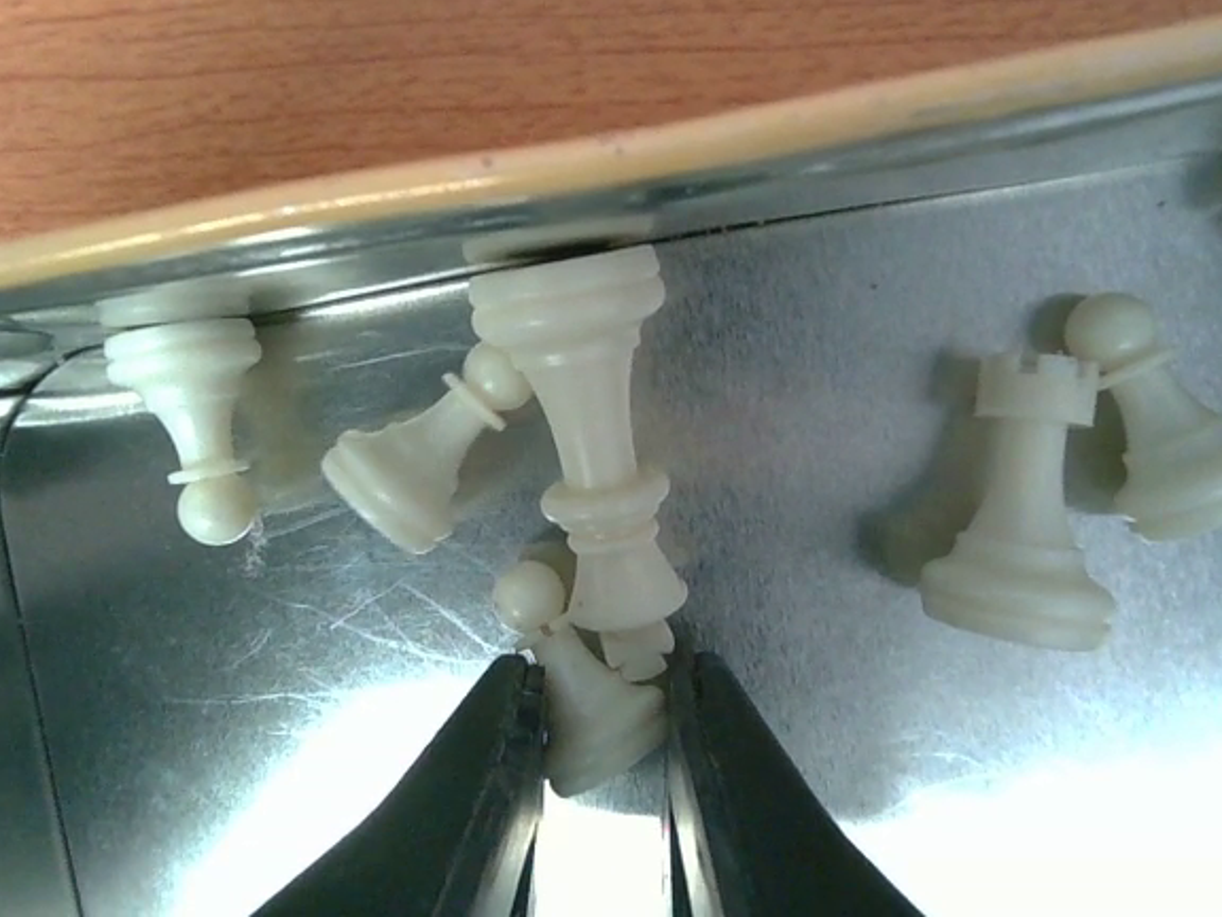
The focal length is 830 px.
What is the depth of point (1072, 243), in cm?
8.7
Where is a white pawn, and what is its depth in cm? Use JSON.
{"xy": [1199, 472], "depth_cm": 7.7}
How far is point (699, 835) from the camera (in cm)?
6.3
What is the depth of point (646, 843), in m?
0.101
